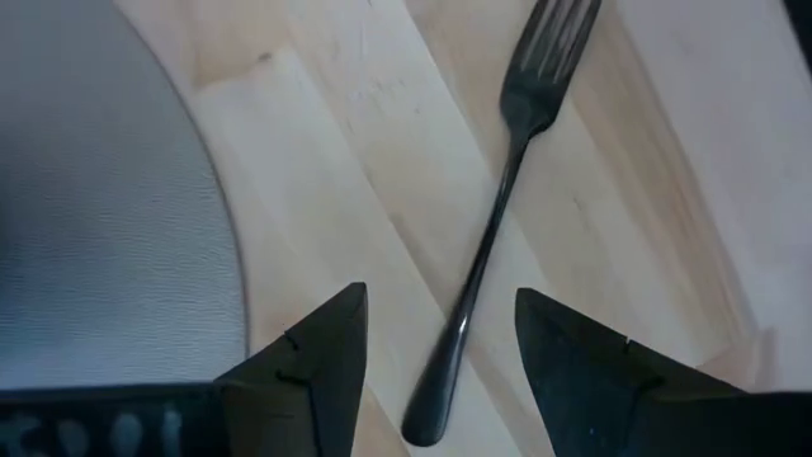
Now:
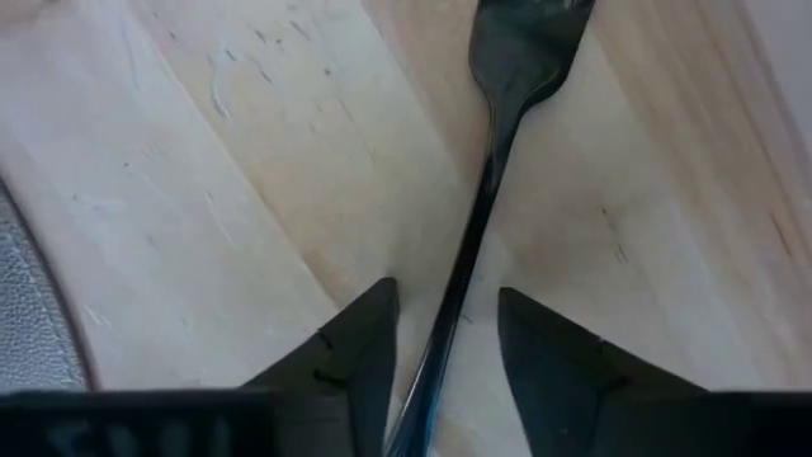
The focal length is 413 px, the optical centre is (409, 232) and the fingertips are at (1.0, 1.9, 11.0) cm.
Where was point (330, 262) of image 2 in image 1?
[407, 221]
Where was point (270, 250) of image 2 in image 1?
[372, 213]
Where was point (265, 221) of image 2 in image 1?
[369, 196]
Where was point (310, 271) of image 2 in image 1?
[393, 227]
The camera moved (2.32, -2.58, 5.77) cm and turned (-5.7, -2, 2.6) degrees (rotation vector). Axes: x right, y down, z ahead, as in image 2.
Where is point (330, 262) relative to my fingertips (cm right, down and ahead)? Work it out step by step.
Match in image 1: (407, 221)
Lens distortion: small
Without the rotation = (407, 221) rotated by (5.7, 2, -2.6) degrees = (420, 179)
Parallax in x = 420 - 330 = 90 px
Pixels from centre = 420 - 409 = 11 px
Depth = (focal length * move right - pixels from centre * move ahead) / parallax = (413 * 2.32 - 11 * 5.77) / 90 = (958.16 - 63.47) / 90 = 894.69 / 90 = 9.9 cm
Right of the camera = (x - centre x) * depth / focal length = (330 - 409) * 9.9 / 413 = -1.9 cm
Down from the camera = (y - centre y) * depth / focal length = (262 - 232) * 9.9 / 413 = 0.7 cm
Offset = (right, down, depth) - fingertips = (-1.9, 0.7, 9.9) - (1.0, 1.9, 11.0) = (-2.9, -1.2, -1.1) cm
If I closed now, would that point be between the fingertips? maybe
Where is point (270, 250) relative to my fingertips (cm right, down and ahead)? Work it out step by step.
Match in image 1: (372, 213)
Lens distortion: small
Without the rotation = (372, 213) rotated by (5.7, 2, -2.6) degrees = (384, 173)
Parallax in x = 384 - 270 = 114 px
Pixels from centre = 384 - 409 = -25 px
Depth = (focal length * move right - pixels from centre * move ahead) / parallax = (413 * 2.32 - (-25) * 5.77) / 114 = (958.16 - (-144.25)) / 114 = 1102.41 / 114 = 9.7 cm
Right of the camera = (x - centre x) * depth / focal length = (270 - 409) * 9.7 / 413 = -3.3 cm
Down from the camera = (y - centre y) * depth / focal length = (250 - 232) * 9.7 / 413 = 0.4 cm
Offset = (right, down, depth) - fingertips = (-3.3, 0.4, 9.7) - (1.0, 1.9, 11.0) = (-4.3, -1.5, -1.3) cm
If I closed now, would that point be between the fingertips? no
